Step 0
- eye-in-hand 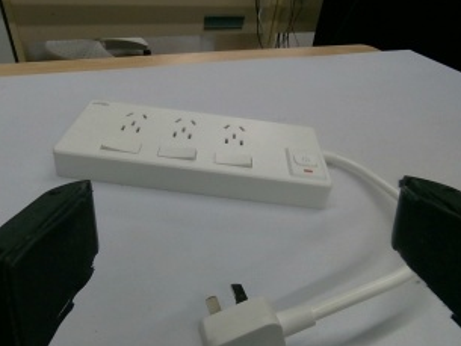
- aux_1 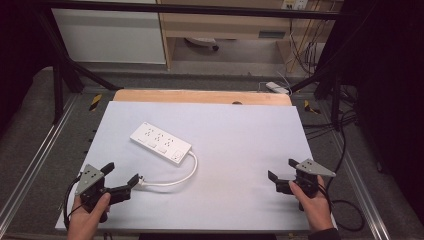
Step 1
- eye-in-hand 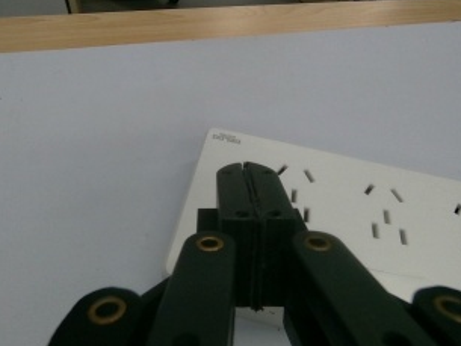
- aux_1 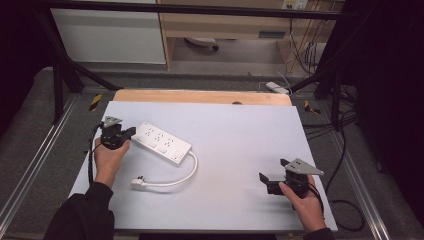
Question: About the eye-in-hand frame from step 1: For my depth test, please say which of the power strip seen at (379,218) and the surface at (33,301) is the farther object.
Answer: the power strip seen at (379,218)

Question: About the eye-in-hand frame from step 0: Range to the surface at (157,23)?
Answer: ~1.429 m

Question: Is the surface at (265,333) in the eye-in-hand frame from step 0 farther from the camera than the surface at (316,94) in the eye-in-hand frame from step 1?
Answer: nope

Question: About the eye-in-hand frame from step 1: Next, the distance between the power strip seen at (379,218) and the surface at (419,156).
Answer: ~0.094 m

